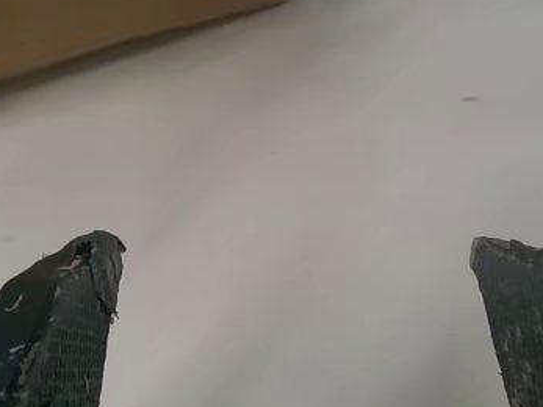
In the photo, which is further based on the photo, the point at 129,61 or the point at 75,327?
the point at 129,61

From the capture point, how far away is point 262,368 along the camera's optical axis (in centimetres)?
15.1

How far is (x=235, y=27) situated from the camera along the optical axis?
0.855ft

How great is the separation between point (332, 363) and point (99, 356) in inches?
2.85

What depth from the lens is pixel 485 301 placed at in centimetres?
10.1

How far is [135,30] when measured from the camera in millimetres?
263

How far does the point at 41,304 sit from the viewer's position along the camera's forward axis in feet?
0.238

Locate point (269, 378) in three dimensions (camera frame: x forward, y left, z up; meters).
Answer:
(0.149, 0.001, -0.042)

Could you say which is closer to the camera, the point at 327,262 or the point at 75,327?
the point at 75,327

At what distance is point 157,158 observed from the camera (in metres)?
0.213

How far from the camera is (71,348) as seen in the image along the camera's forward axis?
0.254ft

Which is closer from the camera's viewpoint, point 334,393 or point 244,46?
point 334,393

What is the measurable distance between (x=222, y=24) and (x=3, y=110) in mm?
97

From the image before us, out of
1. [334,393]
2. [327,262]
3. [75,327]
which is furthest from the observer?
[327,262]

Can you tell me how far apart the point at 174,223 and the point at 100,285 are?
9.8 centimetres

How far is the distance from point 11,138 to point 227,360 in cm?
13.4

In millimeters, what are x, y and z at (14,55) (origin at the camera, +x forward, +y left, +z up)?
(256, 108, 62)

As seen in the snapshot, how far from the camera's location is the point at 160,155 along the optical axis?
0.701 feet

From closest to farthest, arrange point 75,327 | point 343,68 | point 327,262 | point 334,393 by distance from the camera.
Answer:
point 75,327 → point 334,393 → point 327,262 → point 343,68

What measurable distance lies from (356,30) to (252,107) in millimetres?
59

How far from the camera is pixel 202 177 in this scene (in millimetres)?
204

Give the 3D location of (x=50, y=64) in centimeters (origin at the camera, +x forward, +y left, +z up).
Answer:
(26.0, 9.5, 5.9)
